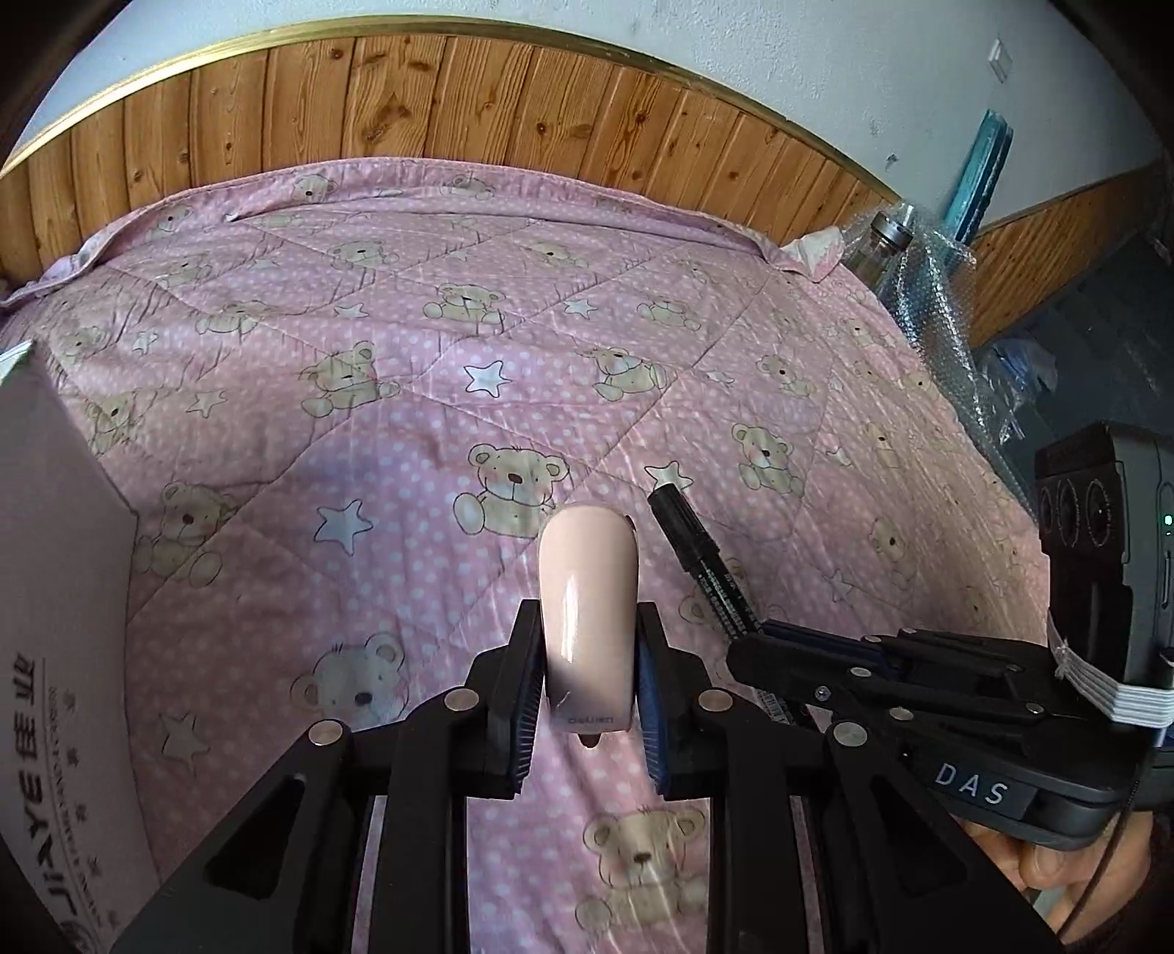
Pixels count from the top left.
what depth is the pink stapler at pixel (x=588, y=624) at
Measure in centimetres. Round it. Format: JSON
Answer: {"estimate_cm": 10}
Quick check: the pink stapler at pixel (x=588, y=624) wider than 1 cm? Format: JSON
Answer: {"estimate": true}
